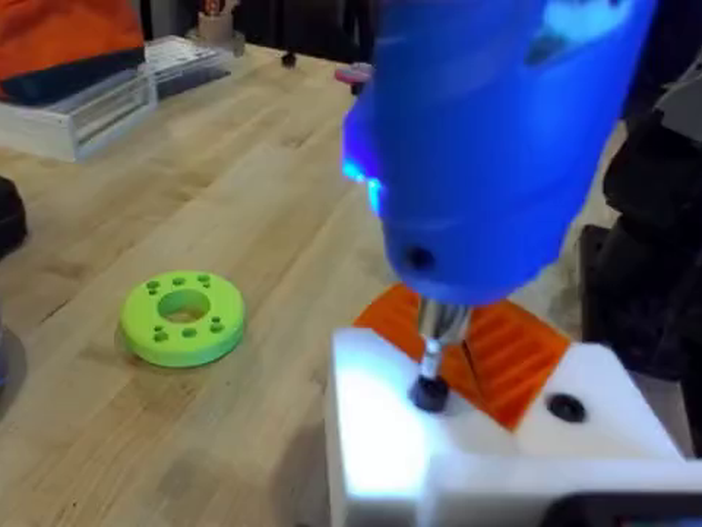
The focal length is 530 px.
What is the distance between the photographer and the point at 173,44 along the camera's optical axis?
82.9cm

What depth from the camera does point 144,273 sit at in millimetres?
434

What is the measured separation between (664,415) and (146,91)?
2.147ft

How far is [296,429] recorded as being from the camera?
0.33 meters

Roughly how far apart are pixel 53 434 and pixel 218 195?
0.993 ft

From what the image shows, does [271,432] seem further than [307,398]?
No

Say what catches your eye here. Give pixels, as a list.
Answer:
- screw [432,394]

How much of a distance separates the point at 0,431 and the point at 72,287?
13.4 cm

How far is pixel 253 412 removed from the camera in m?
0.34

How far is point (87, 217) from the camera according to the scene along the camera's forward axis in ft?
1.60

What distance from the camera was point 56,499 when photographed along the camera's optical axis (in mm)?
274

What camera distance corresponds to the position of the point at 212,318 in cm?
37.6

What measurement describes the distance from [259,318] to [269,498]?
5.83 inches

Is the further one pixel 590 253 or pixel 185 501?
pixel 590 253

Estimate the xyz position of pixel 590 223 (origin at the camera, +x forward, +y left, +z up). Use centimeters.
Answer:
(60.5, -26.0, 4.4)

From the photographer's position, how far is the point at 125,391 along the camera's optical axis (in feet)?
1.11

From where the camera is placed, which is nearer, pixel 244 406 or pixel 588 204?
pixel 244 406

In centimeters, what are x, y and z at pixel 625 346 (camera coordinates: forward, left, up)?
(42.3, -20.8, -6.3)
